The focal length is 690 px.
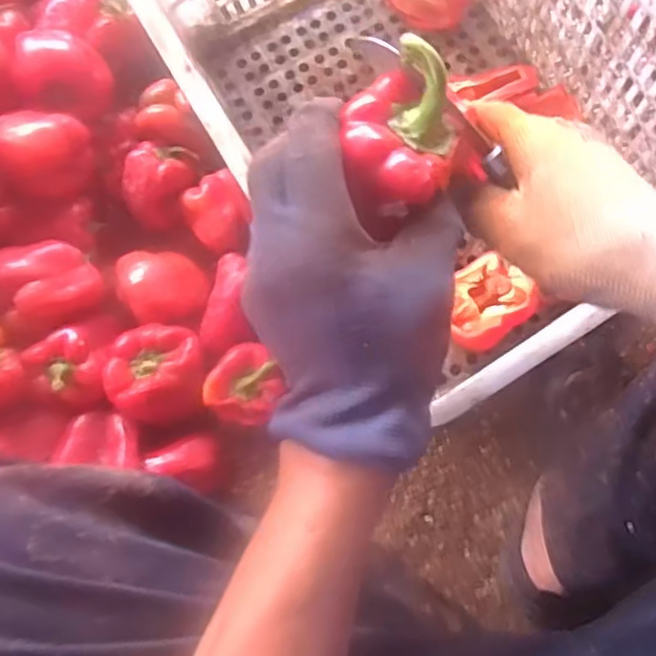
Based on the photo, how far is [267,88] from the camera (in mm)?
756

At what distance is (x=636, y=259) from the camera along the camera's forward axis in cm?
27.9

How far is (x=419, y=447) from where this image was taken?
31.8 centimetres

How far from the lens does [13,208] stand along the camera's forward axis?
0.688 meters

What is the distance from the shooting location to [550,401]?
25.28 inches

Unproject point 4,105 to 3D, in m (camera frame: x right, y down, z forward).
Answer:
(-0.298, -0.220, 0.699)

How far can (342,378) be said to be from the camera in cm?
30.4

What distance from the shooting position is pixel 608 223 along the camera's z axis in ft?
0.929

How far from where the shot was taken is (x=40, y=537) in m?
0.350

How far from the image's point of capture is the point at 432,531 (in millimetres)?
715
